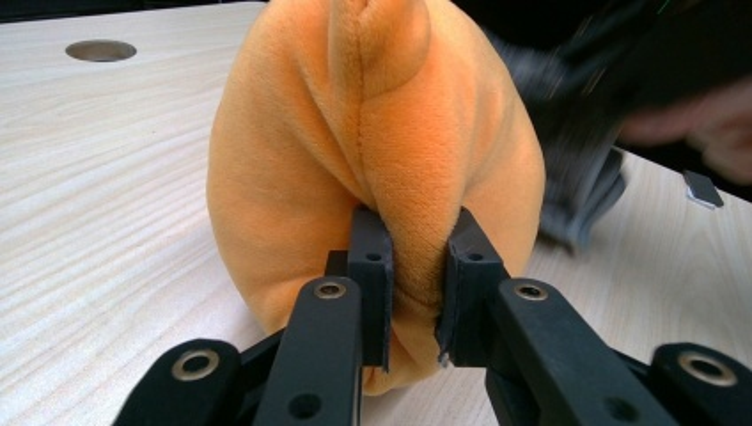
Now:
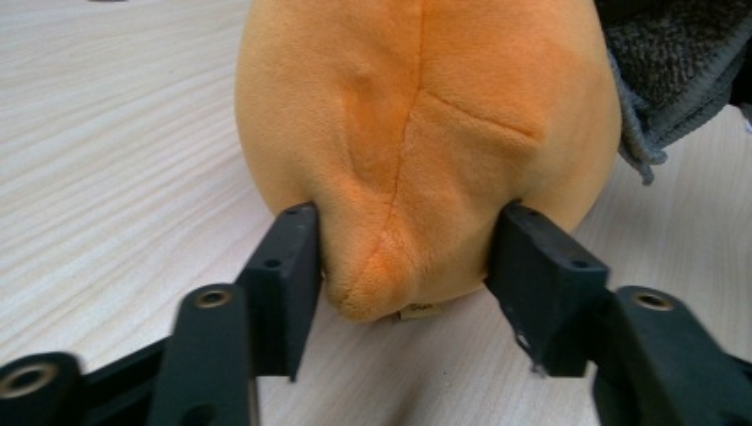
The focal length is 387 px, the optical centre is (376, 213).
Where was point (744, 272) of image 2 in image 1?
[674, 335]
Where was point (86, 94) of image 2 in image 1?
[69, 154]
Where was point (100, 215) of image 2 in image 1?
[69, 276]
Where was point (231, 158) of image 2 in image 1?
[201, 220]
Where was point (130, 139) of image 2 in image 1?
[107, 199]
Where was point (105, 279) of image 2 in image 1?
[67, 341]
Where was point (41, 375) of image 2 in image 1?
on the gripper
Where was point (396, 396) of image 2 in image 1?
out of view
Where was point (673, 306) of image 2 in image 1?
on the gripper
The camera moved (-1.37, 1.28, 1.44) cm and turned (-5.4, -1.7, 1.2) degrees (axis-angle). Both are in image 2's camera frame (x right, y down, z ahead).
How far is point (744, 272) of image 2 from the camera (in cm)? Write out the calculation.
Match in image 1: (674, 335)
Lens distortion: small
Corrected for the turn = (674, 335) rotated by (5.4, 1.7, -1.2) degrees = (687, 292)
Parallax in x = 687 - 744 = -57 px
Pixels from centre = 687 - 376 = 311 px
Depth = (focal length * move right - pixels from centre * move ahead) / parallax = (387 * (-1.37) - 311 * 1.44) / (-57) = (-530.19 - 447.84) / (-57) = -978.03 / (-57) = 17.2 cm
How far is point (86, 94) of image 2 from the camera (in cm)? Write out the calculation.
Match in image 1: (69, 154)
Lens distortion: small
Corrected for the turn = (69, 154) rotated by (5.4, 1.7, -1.2) degrees = (80, 124)
Parallax in y = 124 - 94 = 30 px
Pixels from centre = 124 - 213 = -89 px
Depth = (focal length * move down - pixels from centre * move ahead) / parallax = (387 * 1.28 - (-89) * 1.44) / 30 = (495.36 - (-128.16)) / 30 = 623.52 / 30 = 20.8 cm
